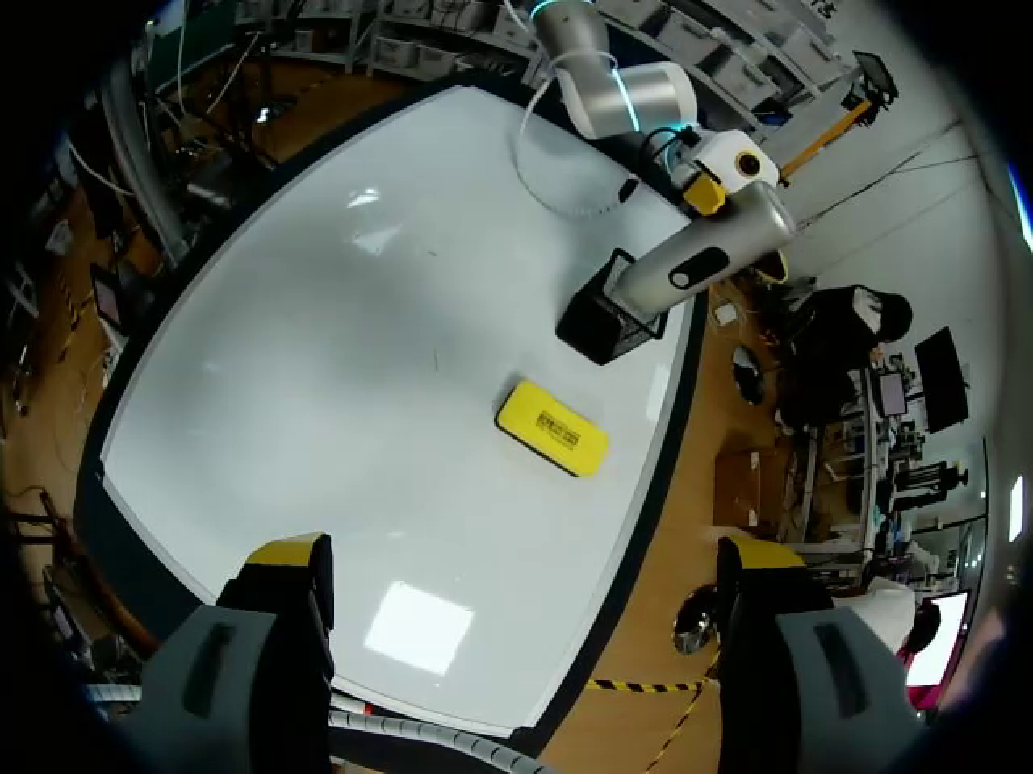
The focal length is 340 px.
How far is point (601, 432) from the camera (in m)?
0.332
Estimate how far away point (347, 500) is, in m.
0.258
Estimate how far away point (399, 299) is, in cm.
32.1
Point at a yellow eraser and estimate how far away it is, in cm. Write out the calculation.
Location: (533, 415)
Edges: (507, 399), (601, 461)
Apparent size = sqrt((601 - 507)^2 + (461 - 399)^2) = 113 px
Real size ≈ 11.1 cm
Depth = focal length * real size / apparent size = 340 * 11.1 / 113 = 33.4 cm
